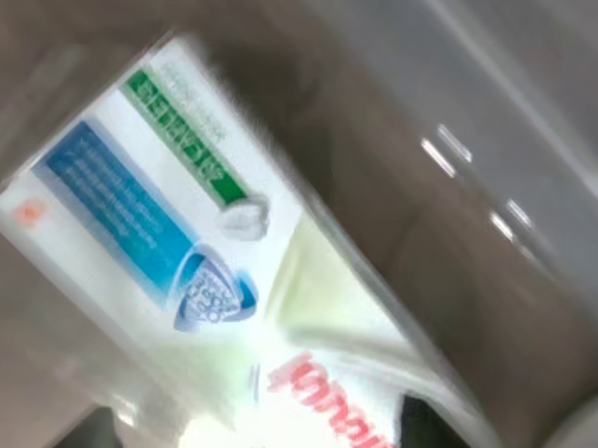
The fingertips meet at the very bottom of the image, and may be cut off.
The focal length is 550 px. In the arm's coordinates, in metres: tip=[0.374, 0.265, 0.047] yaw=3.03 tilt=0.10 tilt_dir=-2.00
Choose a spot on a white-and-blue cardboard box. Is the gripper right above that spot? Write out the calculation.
White-and-blue cardboard box: pixel (190, 255)
Spot straight below the gripper: (231, 361)
Offset right in the picture ≈ -0.009 m
Offset up in the picture ≈ 0.024 m
Picture right, in the arm's axes = (cos(yaw), sin(yaw)) = (cos(3.03), sin(3.03)) = (-0.994, 0.111)
Picture up, in the arm's axes = (-sin(yaw), cos(yaw)) = (-0.111, -0.994)
Move = offset right × picture right + offset up × picture up = -0.009 × (-0.994, 0.111) + 0.024 × (-0.111, -0.994) = (0.006, -0.025) m
Target = tip + move = (0.374, 0.265) + (0.006, -0.025) = (0.380, 0.240) m
Length of the move = √(0.006² + (-0.025)²) = 0.026 m
Lined up (within 0.02 m)? 0.026 ≥ 0.02, so no
